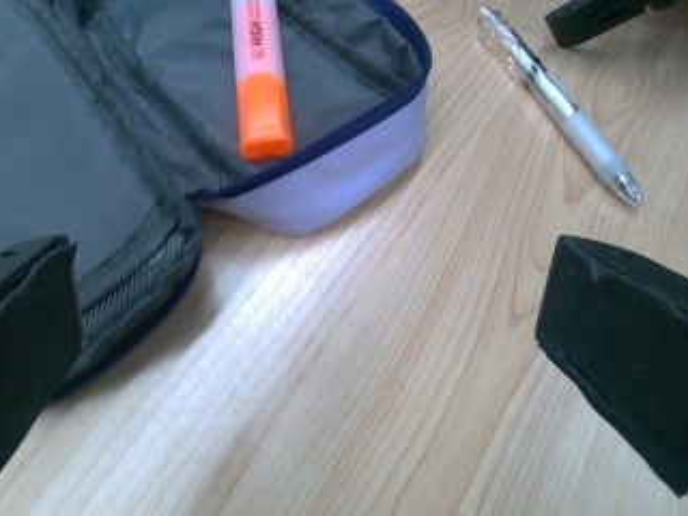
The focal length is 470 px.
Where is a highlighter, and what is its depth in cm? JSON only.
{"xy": [259, 74], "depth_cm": 22.5}
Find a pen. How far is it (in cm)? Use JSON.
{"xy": [566, 106], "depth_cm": 22.9}
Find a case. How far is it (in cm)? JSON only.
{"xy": [39, 138], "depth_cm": 19.8}
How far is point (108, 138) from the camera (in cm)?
18.9
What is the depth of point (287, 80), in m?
0.242
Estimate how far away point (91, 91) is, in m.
0.201
